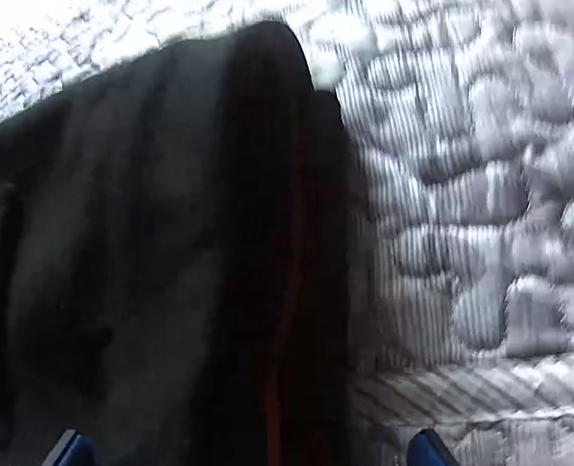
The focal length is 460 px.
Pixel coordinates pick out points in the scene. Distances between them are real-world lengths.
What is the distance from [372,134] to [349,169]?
0.015 m

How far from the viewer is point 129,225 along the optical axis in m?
0.119

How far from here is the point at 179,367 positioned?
10.2 centimetres

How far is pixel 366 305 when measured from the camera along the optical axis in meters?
0.141

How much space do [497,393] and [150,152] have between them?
0.386 feet

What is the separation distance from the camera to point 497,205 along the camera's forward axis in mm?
131

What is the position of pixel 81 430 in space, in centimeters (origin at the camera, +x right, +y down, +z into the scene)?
(-6.0, 5.6, 11.4)

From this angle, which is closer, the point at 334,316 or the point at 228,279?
the point at 228,279

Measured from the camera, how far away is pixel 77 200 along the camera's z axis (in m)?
0.130

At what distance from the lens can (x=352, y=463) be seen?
0.410ft

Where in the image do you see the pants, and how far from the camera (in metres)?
(138, 277), 0.116 metres

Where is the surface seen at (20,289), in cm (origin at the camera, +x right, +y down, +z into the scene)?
(-9.0, 1.6, 13.5)

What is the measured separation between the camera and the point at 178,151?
0.116 meters

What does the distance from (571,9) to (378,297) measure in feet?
0.425

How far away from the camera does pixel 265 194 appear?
0.383ft

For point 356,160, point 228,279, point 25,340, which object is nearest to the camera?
point 228,279

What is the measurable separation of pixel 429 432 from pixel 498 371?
3.2 cm

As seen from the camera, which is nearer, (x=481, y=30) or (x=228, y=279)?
(x=228, y=279)
